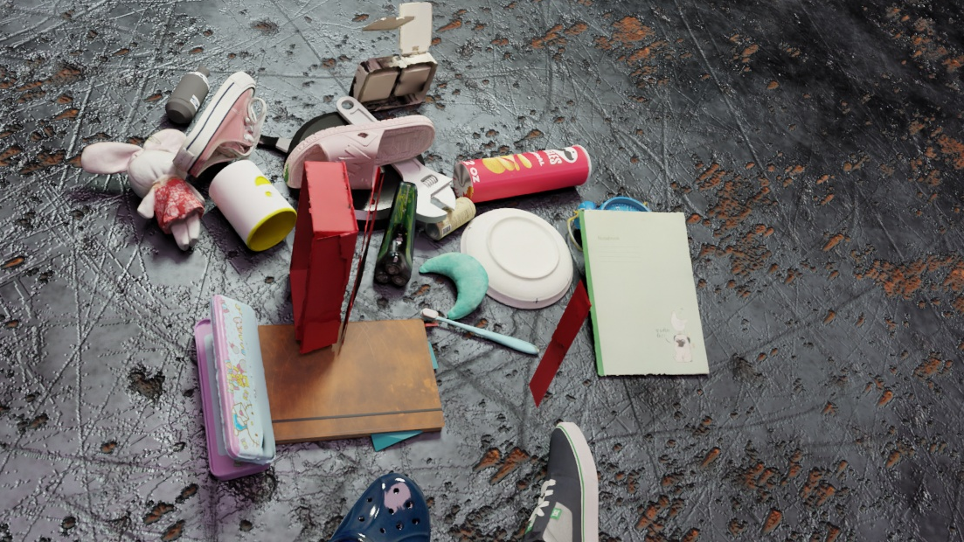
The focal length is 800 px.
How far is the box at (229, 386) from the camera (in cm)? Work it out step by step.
Edges: (223, 295), (244, 475)
True span across the view ≈ 22.1 cm
Apparent span = √((244 - 223)² + (475 - 295)²) = 181 px
Distance = focal length × true span / apparent span = 800 × 22.1 / 181 = 97.7 cm
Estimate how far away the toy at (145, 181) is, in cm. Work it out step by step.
Edges: (84, 148), (197, 242)
True span across the view ≈ 20.6 cm
Apparent span = √((197 - 84)² + (242 - 148)²) = 147 px
Distance = focal length × true span / apparent span = 800 × 20.6 / 147 = 112.1 cm
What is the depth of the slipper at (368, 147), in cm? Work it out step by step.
Edges: (283, 167), (431, 144)
True span across the view ≈ 21.7 cm
Apparent span = √((431 - 283)² + (167 - 144)²) = 150 px
Distance = focal length × true span / apparent span = 800 × 21.7 / 150 = 115.7 cm
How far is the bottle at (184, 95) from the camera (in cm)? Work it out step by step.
Edges: (205, 68), (172, 122)
True span across the view ≈ 10.1 cm
Apparent span = √((205 - 172)² + (122 - 68)²) = 63 px
Distance = focal length × true span / apparent span = 800 × 10.1 / 63 = 128.3 cm
